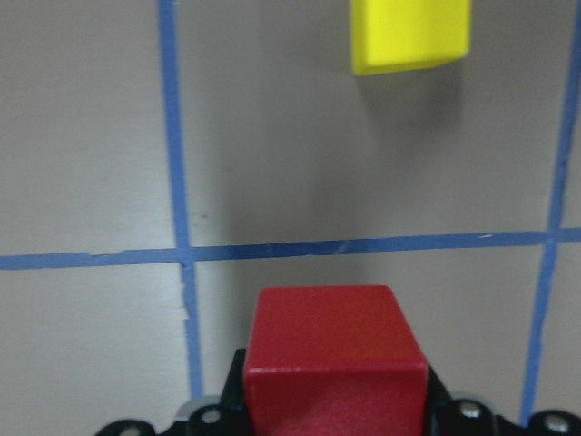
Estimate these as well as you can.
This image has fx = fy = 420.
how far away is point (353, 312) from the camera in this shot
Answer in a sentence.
The depth is 13.2 cm.

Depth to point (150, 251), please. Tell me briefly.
Roughly 25.7 cm.

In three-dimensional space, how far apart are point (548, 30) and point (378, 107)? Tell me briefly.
Somewhere around 10.6 cm.

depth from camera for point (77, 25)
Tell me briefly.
Close to 22.9 cm.

